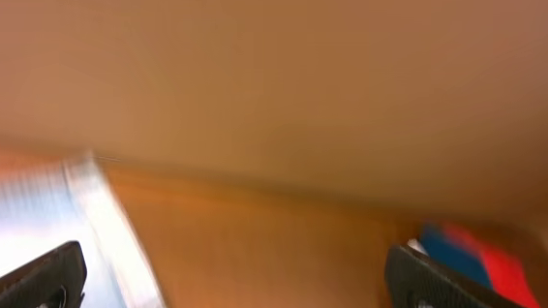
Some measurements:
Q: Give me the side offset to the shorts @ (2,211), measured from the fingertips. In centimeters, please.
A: Left: 23.9 centimeters
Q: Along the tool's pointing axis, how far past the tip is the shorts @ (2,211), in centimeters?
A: 17.9 centimeters
